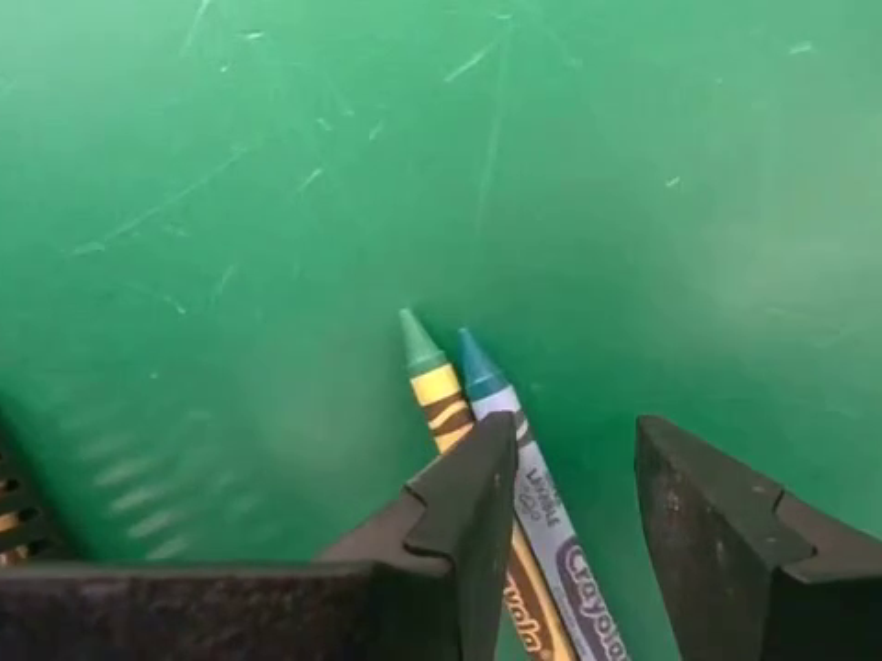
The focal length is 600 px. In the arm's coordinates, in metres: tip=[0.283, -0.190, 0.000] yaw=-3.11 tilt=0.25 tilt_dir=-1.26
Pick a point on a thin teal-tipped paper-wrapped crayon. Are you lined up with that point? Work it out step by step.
Thin teal-tipped paper-wrapped crayon: pixel (542, 515)
Going straight down, the gripper lands at: (576, 429)
Offset right in the picture ≈ -0.006 m
Offset up in the picture ≈ -0.015 m
Picture right, in the arm's axes = (cos(yaw), sin(yaw)) = (cos(-3.11), sin(-3.11)) = (-1.000, -0.032)
Picture up, in the arm's axes = (-sin(yaw), cos(yaw)) = (0.032, -1.000)
Move = offset right * picture right + offset up * picture up = -0.006 * (-1.000, -0.032) + (-0.015) * (0.032, -1.000) = (0.006, 0.015) m
New position = tip + move = (0.283, -0.190) + (0.006, 0.015) = (0.289, -0.175) m
Length of the move = sqrt(0.006^2 + 0.015^2) = 0.016 m
Lined up (within 0.02 m)? 0.016 < 0.02, so yes
